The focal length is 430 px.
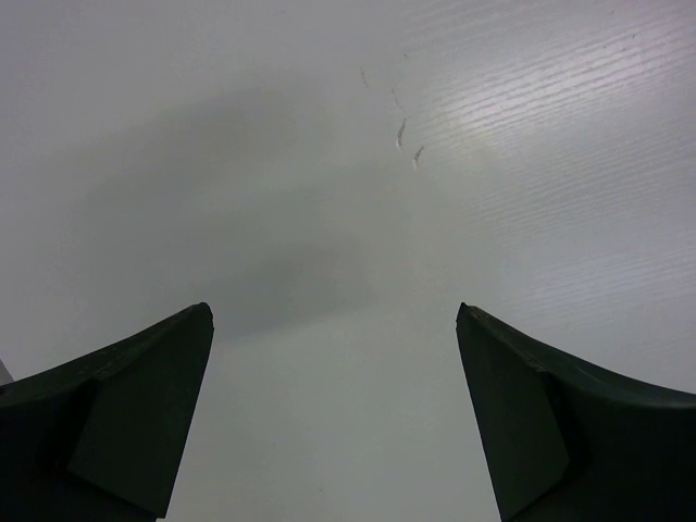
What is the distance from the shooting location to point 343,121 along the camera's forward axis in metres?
0.26

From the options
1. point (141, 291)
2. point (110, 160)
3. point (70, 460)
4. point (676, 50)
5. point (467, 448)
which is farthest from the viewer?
point (467, 448)

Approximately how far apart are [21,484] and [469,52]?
0.27 metres

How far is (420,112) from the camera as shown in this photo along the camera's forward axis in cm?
25.7

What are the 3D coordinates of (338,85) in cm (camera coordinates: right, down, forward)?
(-0.8, -10.6, 25.5)

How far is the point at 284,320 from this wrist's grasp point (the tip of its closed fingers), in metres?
0.16

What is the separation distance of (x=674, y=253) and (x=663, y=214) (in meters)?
0.03

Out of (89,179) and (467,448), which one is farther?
(467,448)

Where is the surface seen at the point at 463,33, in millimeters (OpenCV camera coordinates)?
(64, -131, 243)

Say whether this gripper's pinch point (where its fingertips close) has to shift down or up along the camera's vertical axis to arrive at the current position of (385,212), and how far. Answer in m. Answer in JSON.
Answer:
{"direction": "up", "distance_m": 0.050}

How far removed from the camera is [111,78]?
0.858ft

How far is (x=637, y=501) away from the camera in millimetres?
61

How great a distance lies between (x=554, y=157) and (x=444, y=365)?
15.9cm

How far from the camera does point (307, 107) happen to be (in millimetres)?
260

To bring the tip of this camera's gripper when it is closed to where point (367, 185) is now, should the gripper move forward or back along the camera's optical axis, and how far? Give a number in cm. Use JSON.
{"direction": "forward", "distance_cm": 12.4}

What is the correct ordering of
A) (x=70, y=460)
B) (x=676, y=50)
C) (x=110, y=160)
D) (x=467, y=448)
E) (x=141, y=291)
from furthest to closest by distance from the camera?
(x=467, y=448)
(x=141, y=291)
(x=110, y=160)
(x=676, y=50)
(x=70, y=460)

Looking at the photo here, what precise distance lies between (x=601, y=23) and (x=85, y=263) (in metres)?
0.36

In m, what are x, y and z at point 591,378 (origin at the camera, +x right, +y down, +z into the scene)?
(0.046, 0.022, 0.081)

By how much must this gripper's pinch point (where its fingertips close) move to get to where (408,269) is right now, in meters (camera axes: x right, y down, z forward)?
(0.045, -0.013, 0.139)

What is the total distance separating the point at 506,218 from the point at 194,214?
8.09 inches

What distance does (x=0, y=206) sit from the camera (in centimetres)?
29.1

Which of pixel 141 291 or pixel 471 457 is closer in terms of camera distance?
pixel 141 291

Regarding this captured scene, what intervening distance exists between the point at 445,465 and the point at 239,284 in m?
0.21

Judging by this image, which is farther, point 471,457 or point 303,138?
point 471,457

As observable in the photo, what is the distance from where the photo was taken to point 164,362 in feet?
0.37

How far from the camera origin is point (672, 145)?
25.4 cm

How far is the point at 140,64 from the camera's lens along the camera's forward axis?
25.8cm
